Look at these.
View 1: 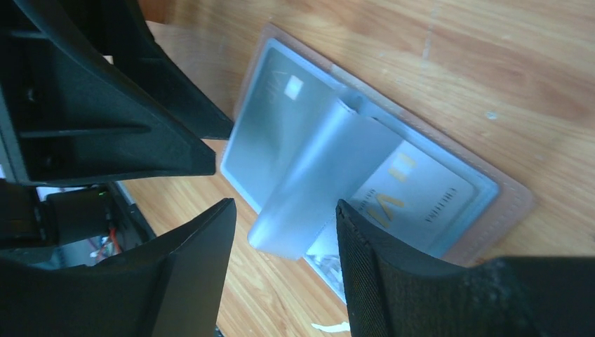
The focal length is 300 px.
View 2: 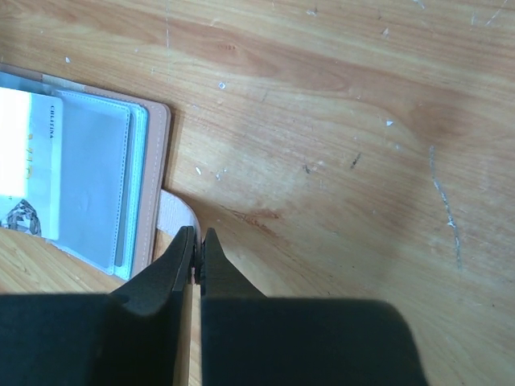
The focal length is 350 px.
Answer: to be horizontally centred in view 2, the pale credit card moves right.
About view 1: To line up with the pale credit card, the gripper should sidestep right.
